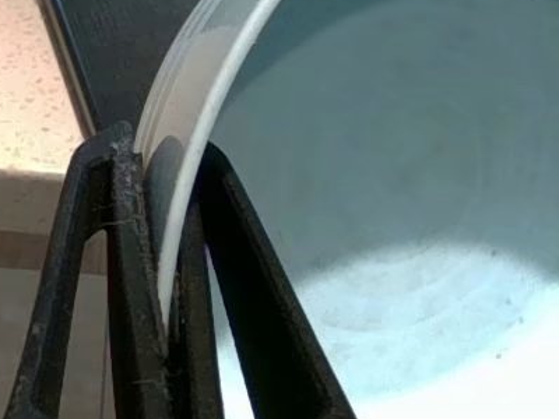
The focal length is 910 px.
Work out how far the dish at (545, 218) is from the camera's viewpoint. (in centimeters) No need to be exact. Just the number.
24
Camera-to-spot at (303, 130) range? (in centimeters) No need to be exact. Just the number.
21
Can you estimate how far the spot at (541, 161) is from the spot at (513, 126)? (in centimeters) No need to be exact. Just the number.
1
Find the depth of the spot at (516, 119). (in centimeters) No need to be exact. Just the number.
23
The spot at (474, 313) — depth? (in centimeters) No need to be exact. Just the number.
24
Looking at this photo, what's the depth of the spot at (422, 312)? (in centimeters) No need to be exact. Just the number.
23
